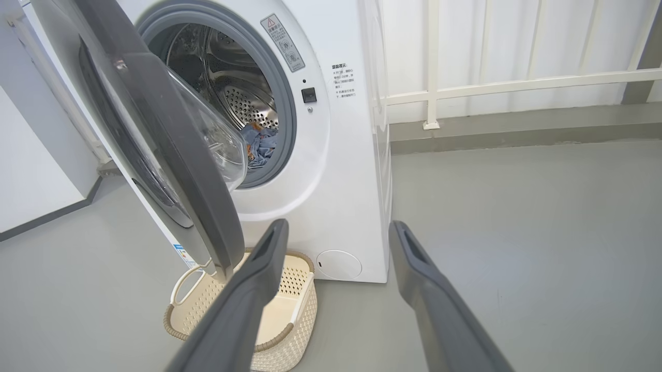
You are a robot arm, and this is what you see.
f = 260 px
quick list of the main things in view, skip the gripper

washing machine, clothes, laundry basket, white railing

The surface at (547, 84) — depth? Answer in inches. Leave out the unit.

38

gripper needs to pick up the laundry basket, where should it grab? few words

by its handle or rim

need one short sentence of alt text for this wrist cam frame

A gripper faces an open front-loading washer with clothes inside and a cream basket on the floor below.

What's the spatial distance between the washing machine near (351, 181) and the surface at (577, 104)? Answer in inches. Leave out the unit.

49

The washing machine near (351, 181) — depth? Answer in inches. Leave out the unit.

17

